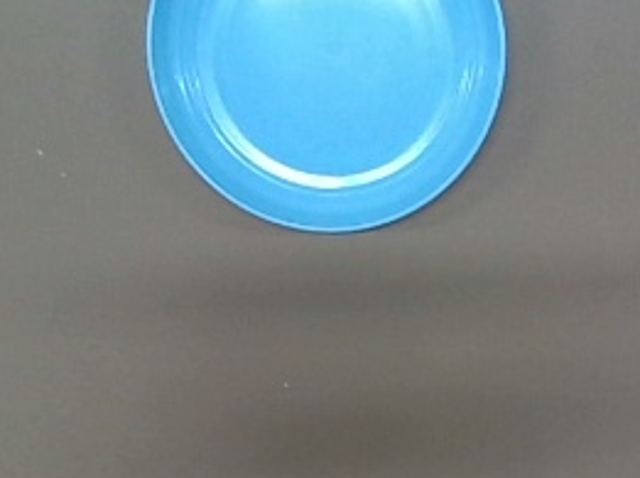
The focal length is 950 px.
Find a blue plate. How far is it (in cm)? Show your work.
Location: (324, 11)
Edge pixels: (148, 47), (503, 47)
Apparent span = 503 - 148 = 355 px
True span ≈ 19.7 cm
Distance = focal length × true span / apparent span = 950 × 19.7 / 355 = 52.7 cm
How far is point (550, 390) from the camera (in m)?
0.607
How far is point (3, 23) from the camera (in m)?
0.537
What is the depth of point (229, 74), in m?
0.540
